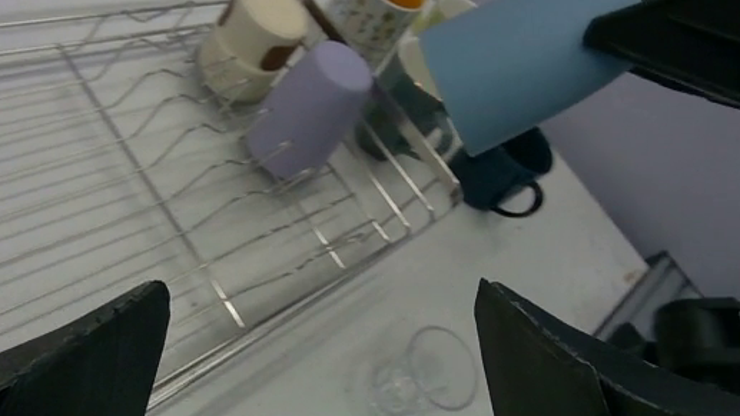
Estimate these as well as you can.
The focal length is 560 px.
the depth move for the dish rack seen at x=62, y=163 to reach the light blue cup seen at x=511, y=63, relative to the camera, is closer
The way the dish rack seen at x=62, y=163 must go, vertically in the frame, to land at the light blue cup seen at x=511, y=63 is up.
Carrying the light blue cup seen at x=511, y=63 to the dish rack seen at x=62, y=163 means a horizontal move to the left in the frame.
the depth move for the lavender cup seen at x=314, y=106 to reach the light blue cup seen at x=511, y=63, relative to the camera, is closer
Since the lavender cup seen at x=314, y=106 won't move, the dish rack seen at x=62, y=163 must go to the right in the image to meet it.
